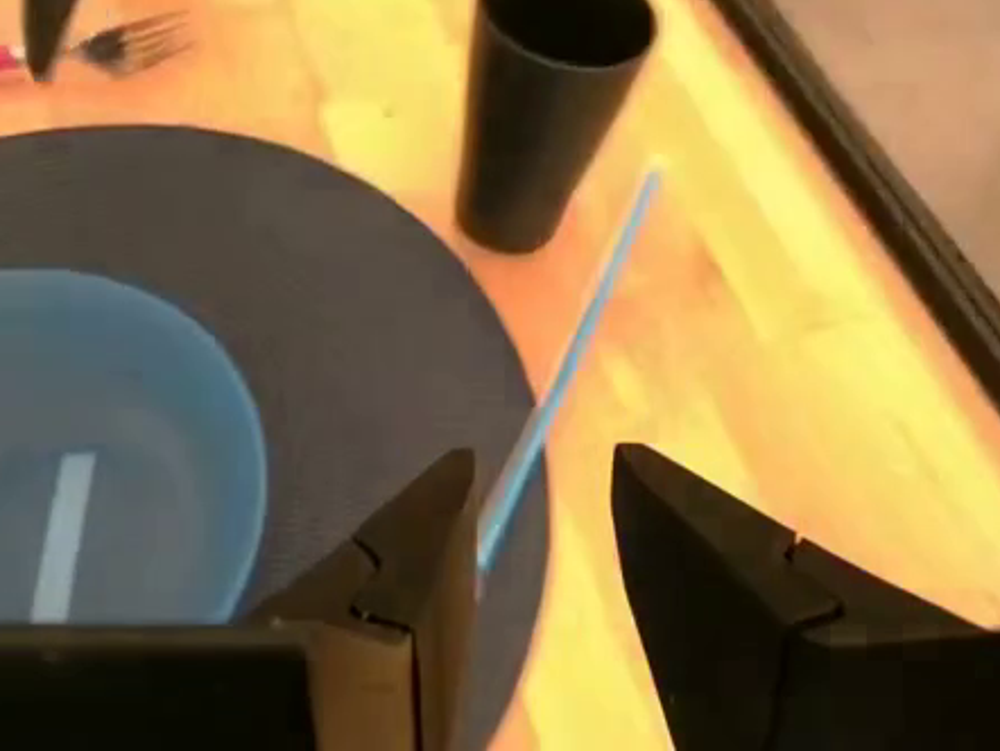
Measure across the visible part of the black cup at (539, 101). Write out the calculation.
True span ≈ 6.2 cm
Endpoints: (469, 94), (615, 110)
Span in the image = √((615 − 469)² + (110 − 94)²) = 147 px
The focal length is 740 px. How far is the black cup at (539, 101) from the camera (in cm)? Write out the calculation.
Depth = focal length × true span / span in the image = 740 × 6.2 / 147 = 31.2 cm
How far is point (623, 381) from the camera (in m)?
0.363
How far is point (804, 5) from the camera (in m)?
2.015
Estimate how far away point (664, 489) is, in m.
0.087
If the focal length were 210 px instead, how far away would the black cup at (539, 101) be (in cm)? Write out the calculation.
Depth = focal length × true span / span in the image = 210 × 6.2 / 147 = 8.9 cm
